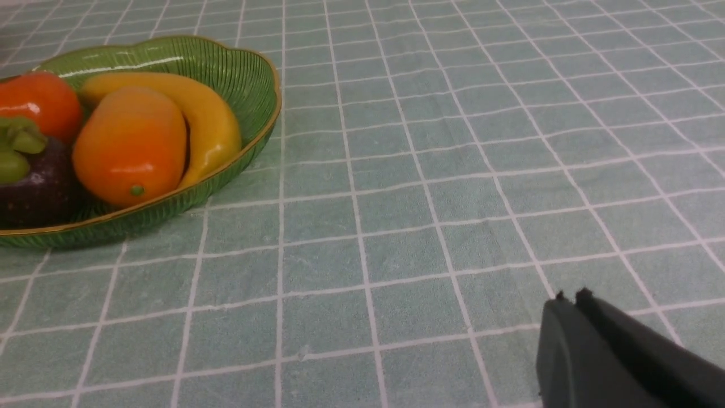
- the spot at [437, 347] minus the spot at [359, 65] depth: -226 millimetres
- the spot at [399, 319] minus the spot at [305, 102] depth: -168 millimetres
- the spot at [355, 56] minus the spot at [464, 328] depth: 232 millimetres
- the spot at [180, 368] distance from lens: 253 millimetres
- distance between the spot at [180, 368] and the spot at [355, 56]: 337 millimetres
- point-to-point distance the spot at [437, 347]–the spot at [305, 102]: 257 millimetres
